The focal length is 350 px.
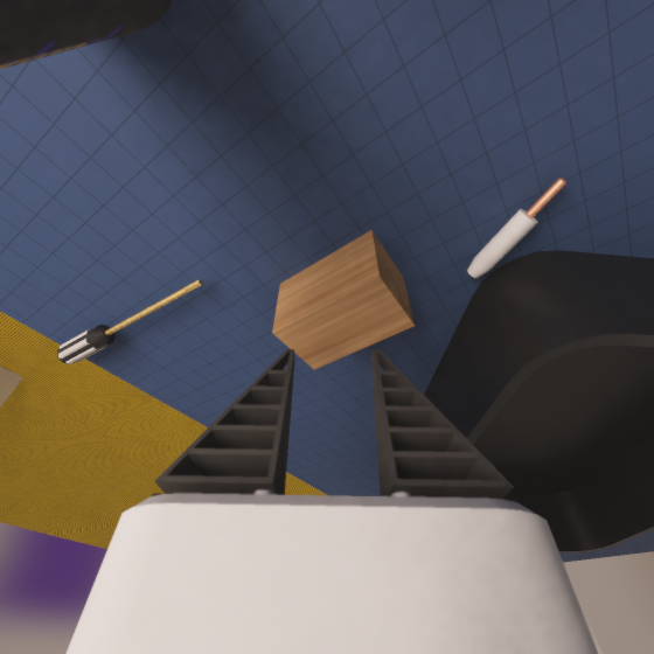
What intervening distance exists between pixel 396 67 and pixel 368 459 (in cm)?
30.8

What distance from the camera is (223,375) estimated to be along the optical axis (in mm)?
250

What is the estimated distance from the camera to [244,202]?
160 millimetres

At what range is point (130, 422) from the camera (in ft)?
6.62

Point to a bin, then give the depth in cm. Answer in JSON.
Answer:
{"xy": [570, 403], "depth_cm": 26.6}

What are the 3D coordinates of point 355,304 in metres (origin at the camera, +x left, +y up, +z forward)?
(-0.012, 0.010, 0.153)

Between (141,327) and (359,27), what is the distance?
0.19m

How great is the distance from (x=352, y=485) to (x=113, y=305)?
29.8cm

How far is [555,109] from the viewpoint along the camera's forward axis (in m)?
0.13

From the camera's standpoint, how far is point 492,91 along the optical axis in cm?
13.0

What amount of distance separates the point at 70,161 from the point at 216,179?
0.06 metres

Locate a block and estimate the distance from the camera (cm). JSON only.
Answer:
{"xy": [342, 304], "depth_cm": 15.3}

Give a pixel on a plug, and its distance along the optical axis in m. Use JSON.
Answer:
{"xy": [512, 234], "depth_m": 0.160}

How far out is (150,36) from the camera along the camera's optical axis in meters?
0.12

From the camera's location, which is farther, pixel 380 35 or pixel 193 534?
pixel 380 35

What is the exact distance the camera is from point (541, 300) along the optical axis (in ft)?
0.52

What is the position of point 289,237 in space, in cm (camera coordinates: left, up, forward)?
(1.9, 4.4, 17.3)

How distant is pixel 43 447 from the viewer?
7.370 ft

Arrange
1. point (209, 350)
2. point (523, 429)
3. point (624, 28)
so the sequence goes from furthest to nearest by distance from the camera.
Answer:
point (523, 429) > point (209, 350) > point (624, 28)

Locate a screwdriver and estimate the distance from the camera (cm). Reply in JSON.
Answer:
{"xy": [106, 334], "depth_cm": 20.9}
